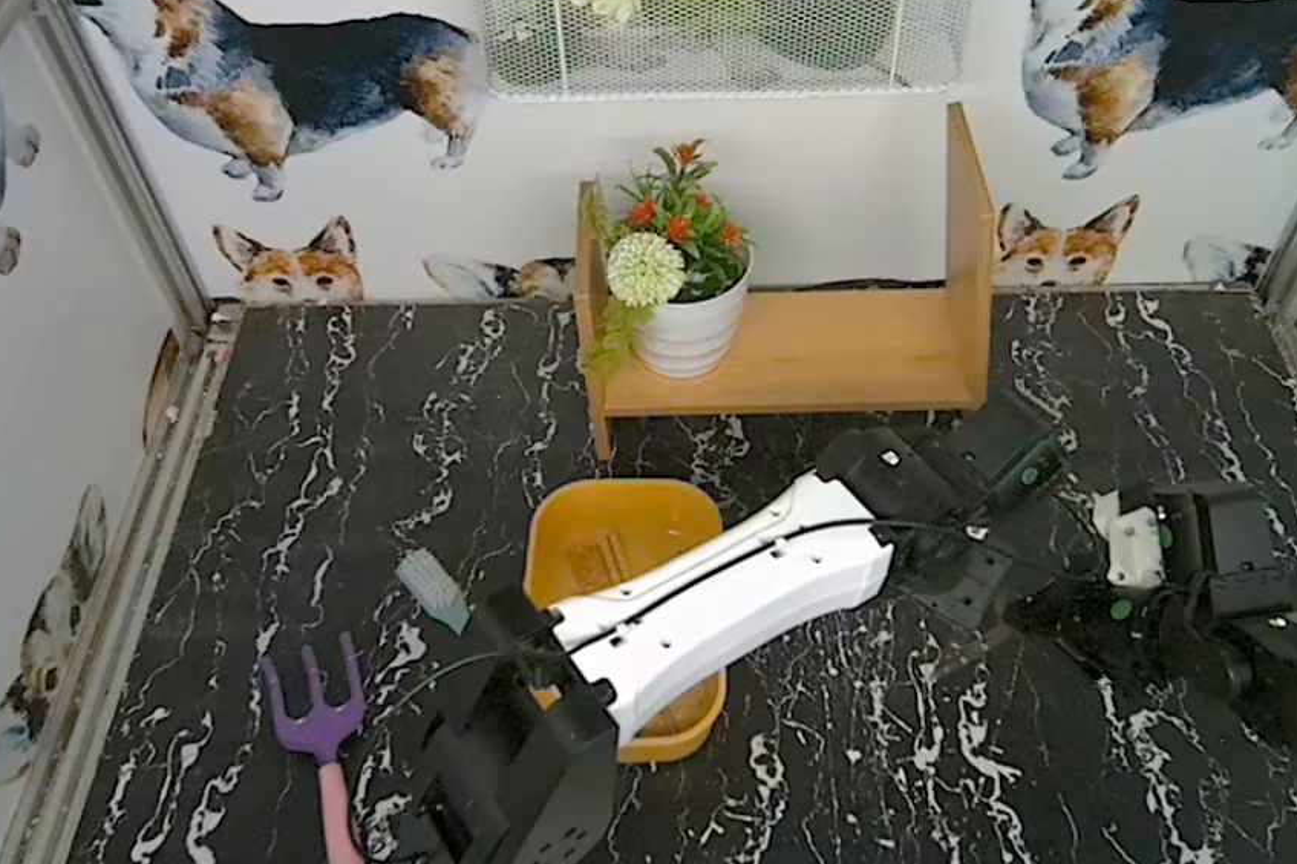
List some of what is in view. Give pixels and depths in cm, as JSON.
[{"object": "potted flower plant", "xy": [677, 256], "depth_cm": 96.0}]
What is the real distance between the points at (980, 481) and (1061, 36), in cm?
57.2
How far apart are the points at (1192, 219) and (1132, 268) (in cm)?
8.0
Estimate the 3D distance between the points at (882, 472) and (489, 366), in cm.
65.4
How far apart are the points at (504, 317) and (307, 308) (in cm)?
21.9
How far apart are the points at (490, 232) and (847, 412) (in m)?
0.414
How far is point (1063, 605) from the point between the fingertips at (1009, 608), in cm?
11.0
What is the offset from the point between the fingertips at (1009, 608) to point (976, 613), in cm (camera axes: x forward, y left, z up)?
-12.6, 5.7, 2.0
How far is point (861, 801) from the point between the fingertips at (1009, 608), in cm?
19.0
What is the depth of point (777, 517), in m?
0.598
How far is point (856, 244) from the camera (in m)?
1.218
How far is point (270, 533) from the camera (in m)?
1.058
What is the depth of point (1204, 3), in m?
1.029
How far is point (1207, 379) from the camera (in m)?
1.175
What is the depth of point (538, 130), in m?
1.119
